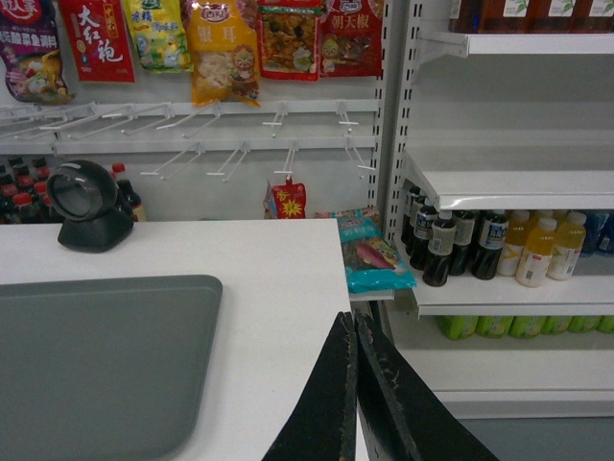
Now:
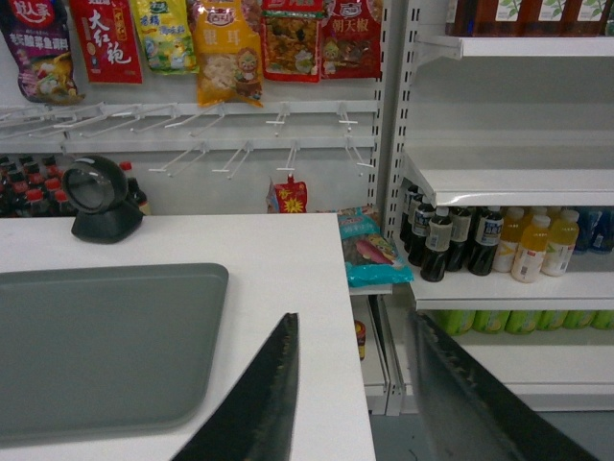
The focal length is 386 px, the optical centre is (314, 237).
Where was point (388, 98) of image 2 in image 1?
[389, 97]
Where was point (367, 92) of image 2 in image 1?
[368, 91]
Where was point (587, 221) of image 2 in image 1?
[594, 223]
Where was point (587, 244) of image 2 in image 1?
[593, 246]
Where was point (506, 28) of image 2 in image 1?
[513, 24]
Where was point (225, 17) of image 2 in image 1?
[220, 13]
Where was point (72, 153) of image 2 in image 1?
[63, 154]
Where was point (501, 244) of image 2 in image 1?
[505, 247]
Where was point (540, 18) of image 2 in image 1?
[550, 14]
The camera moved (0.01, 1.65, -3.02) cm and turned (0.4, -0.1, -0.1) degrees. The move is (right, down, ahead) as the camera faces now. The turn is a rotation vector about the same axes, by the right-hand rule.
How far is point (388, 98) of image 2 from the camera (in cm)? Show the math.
Same point in image 1: (389, 97)
Lens distortion: small
With the camera's turn undone = (389, 97) rotated by (-0.4, 0.1, 0.1) degrees = (390, 100)
Shift in x = 390 - 388 = 2 px, too small to triangulate
Estimated depth: about 106.0 cm
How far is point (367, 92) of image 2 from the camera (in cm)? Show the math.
Same point in image 1: (368, 91)
Lens distortion: small
With the camera's turn undone = (368, 91) rotated by (-0.4, 0.1, 0.1) degrees = (369, 94)
Shift in x = 369 - 367 = 2 px, too small to triangulate
Estimated depth: about 103.7 cm
